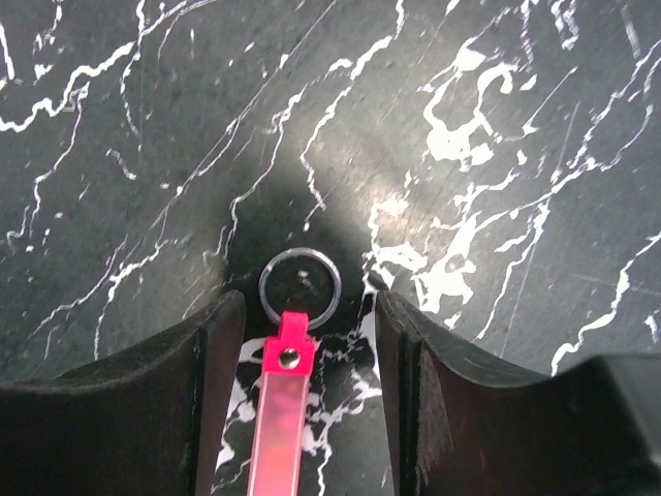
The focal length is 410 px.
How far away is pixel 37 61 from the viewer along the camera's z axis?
0.455 feet

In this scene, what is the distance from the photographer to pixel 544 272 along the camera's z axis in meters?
0.157

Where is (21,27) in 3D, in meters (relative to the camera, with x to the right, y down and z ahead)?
(-0.105, -0.076, 0.137)

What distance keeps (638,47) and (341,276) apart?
138mm

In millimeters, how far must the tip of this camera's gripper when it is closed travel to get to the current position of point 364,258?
25

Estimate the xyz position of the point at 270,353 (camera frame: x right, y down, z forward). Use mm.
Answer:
(-22, 37, 149)

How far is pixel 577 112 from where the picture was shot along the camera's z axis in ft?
0.490

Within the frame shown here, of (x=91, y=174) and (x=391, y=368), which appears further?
(x=91, y=174)

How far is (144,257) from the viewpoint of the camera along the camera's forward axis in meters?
0.149

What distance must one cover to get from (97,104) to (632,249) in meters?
0.207

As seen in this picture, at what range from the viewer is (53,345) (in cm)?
15.2

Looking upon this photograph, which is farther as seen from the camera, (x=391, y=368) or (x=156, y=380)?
(x=391, y=368)

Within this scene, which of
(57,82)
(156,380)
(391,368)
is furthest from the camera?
(57,82)

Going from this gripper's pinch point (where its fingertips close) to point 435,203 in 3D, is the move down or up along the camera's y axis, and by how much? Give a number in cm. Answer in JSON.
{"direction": "up", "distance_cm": 3.5}

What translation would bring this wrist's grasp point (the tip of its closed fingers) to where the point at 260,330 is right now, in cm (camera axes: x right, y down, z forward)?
(-1.9, 1.3, 0.6)

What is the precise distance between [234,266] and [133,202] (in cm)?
4.3

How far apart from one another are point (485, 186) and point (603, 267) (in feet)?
0.191

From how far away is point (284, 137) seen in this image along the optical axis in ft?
0.478

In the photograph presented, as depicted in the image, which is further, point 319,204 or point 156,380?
point 319,204

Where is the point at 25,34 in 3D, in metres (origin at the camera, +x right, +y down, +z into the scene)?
(-0.104, -0.074, 0.137)

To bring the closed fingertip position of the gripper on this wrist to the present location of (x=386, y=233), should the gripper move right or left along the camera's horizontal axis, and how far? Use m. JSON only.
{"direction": "right", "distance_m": 0.029}

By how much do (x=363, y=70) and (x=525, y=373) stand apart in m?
0.115

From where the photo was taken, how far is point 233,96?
0.470 feet

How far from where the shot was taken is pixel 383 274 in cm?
15.4

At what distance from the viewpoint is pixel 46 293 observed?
0.149 metres

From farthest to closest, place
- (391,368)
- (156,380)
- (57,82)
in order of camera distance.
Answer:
1. (57,82)
2. (391,368)
3. (156,380)

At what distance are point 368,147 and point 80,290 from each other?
0.391 feet
